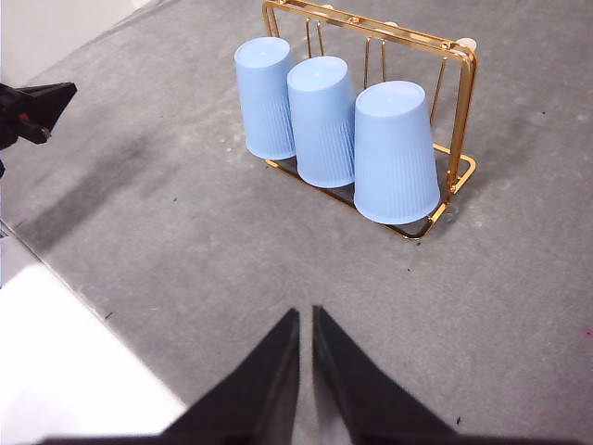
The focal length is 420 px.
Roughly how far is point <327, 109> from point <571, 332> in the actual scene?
27.8 centimetres.
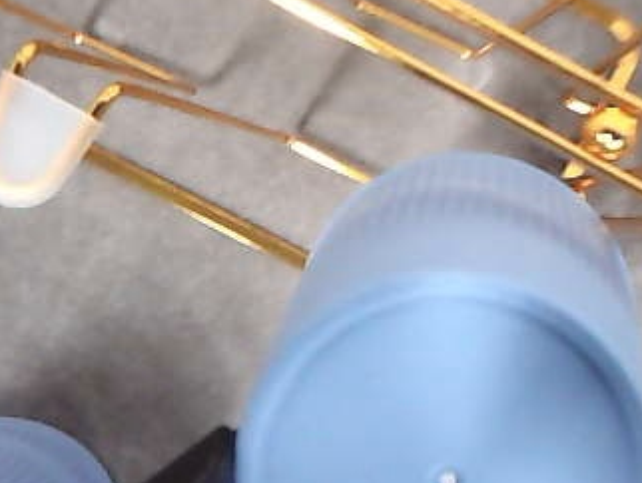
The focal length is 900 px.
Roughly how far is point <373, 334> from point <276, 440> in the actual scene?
1.8 centimetres.
